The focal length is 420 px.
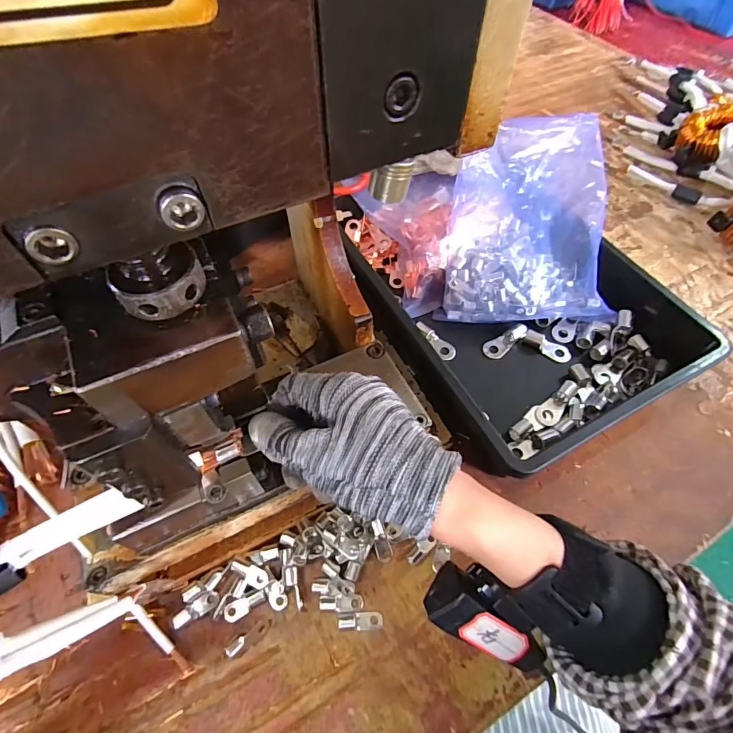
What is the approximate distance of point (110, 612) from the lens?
23.5 centimetres

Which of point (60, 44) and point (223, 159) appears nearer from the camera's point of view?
point (60, 44)

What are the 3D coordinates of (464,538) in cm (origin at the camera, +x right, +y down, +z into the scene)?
(4.8, 8.4, 20.6)

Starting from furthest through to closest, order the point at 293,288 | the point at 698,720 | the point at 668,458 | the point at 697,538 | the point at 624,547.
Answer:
the point at 293,288 → the point at 668,458 → the point at 697,538 → the point at 624,547 → the point at 698,720

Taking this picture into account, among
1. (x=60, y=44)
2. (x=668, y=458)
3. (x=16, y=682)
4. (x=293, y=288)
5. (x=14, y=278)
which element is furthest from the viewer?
(x=293, y=288)

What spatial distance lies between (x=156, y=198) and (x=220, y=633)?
1.047ft

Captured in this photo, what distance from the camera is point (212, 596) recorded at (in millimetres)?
322

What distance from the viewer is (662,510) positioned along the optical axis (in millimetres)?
356

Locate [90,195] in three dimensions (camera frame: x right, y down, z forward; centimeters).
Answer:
(-6.6, -4.1, 10.1)

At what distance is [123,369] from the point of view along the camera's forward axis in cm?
13.8

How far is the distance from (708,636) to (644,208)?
21.12 inches

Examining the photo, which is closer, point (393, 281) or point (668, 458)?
point (668, 458)

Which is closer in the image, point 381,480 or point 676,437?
point 381,480

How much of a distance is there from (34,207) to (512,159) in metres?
0.43

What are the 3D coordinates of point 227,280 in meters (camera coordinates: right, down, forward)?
(-0.064, -0.040, 0.194)

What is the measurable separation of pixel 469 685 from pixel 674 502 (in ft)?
0.75

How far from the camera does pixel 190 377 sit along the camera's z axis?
15.5 cm

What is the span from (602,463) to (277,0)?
16.15 inches

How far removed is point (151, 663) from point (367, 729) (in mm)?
158

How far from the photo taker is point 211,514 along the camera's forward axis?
0.26 m

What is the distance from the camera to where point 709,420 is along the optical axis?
40.2 centimetres

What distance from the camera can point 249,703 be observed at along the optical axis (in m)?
0.29

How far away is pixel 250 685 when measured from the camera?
295 millimetres
